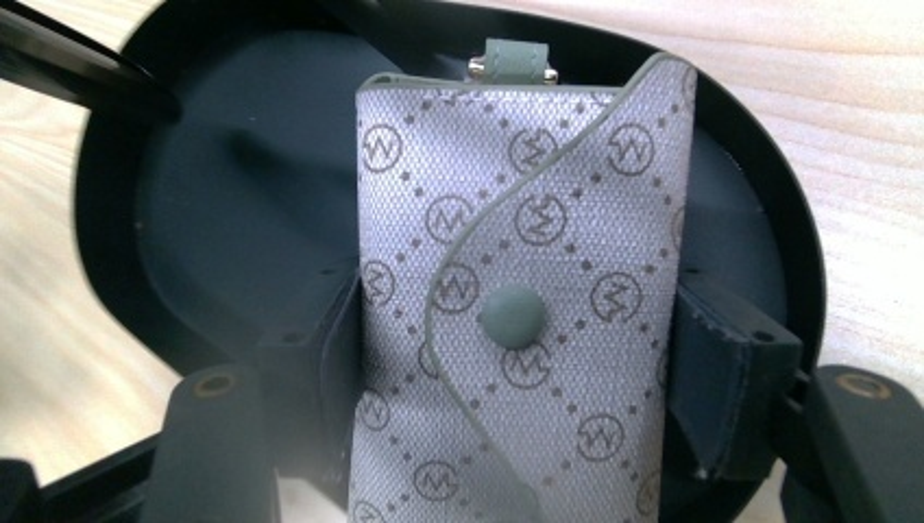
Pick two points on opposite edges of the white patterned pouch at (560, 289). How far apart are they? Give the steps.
Real span ≈ 5.3 cm
Opposite edges: (365, 285), (674, 292)
Apparent span = sqrt((674 - 365)^2 + (292 - 285)^2) = 309 px
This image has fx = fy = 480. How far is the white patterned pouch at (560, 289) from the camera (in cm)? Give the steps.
Depth = focal length * real span / apparent span = 480 * 5.3 / 309 = 8.2 cm
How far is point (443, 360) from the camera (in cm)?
8.1
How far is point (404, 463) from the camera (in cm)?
8.5
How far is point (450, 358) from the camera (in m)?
0.081
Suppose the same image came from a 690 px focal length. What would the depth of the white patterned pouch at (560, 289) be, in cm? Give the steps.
Depth = focal length * real span / apparent span = 690 * 5.3 / 309 = 11.8 cm
